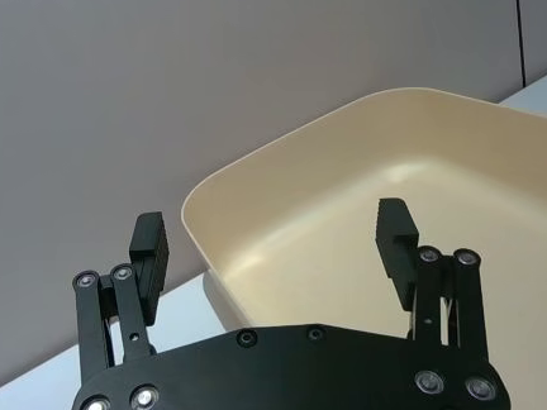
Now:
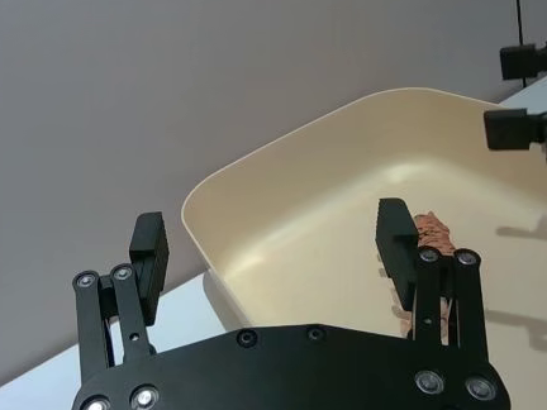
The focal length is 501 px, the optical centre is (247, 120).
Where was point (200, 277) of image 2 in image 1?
[200, 277]
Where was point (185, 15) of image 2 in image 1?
[185, 15]
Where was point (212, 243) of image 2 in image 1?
[211, 243]
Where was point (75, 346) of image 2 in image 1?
[75, 346]
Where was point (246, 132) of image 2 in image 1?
[246, 132]
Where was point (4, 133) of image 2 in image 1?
[4, 132]
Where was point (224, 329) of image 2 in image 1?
[224, 329]
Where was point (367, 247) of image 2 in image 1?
[368, 247]
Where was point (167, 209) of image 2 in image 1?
[167, 209]
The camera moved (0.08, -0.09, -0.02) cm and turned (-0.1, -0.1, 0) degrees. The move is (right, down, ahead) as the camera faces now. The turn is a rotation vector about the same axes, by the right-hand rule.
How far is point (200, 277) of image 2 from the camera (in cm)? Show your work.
Match in image 1: (200, 277)
Lens distortion: small
With the camera's turn undone = (200, 277) rotated by (0.1, 0.1, 0) degrees = (201, 276)
Parallax in x = 201 - 200 = 1 px, too small to triangulate
Depth ≈ 41.2 cm
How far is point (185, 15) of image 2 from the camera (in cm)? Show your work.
Match in image 1: (185, 15)
Lens distortion: small
With the camera's turn undone = (185, 15) rotated by (0.1, 0.1, 0) degrees = (186, 14)
Parallax in x = 186 - 185 = 1 px, too small to triangulate
Depth ≈ 36.8 cm
